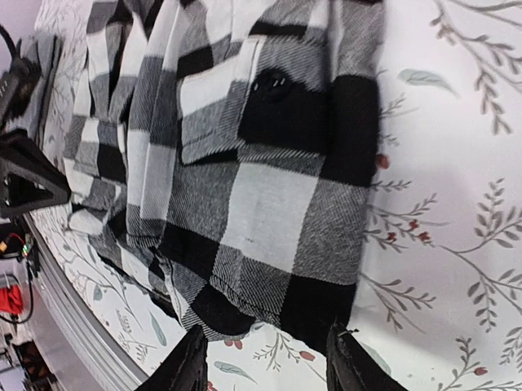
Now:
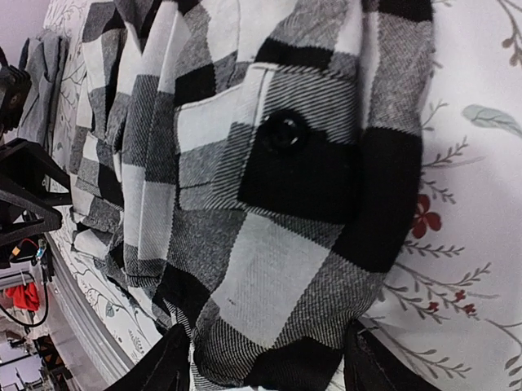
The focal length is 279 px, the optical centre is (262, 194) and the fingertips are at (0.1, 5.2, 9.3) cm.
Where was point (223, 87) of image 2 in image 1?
[220, 60]
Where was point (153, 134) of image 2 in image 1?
[158, 105]
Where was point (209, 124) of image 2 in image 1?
[209, 88]
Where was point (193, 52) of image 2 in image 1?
[194, 36]
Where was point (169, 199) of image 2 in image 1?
[169, 162]
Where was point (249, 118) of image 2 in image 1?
[245, 76]
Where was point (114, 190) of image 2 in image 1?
[113, 166]
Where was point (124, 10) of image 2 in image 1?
[132, 3]
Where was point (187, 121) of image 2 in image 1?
[189, 90]
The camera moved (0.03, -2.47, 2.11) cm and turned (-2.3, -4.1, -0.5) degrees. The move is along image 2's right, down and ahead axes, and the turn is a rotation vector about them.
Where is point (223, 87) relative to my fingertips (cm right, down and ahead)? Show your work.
In image 1: (220, 60)
Lens distortion: too large to triangulate
Depth ≈ 9.2 cm
Right of the camera ≈ -1.3 cm
Down from the camera ≈ -3.7 cm
From the fingertips = (right, down, depth) - fingertips = (-1.3, -3.7, 9.2) - (0.1, 5.2, 9.3) = (-1.4, -8.9, -0.1) cm
Between the fingers? no
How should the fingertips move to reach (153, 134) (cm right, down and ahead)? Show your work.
In image 1: (158, 105)
Lens distortion: too large to triangulate
Depth ≈ 10.9 cm
Right of the camera ≈ -4.6 cm
Down from the camera ≈ -2.5 cm
From the fingertips = (right, down, depth) - fingertips = (-4.6, -2.5, 10.9) - (0.1, 5.2, 9.3) = (-4.7, -7.7, 1.6) cm
Between the fingers? no
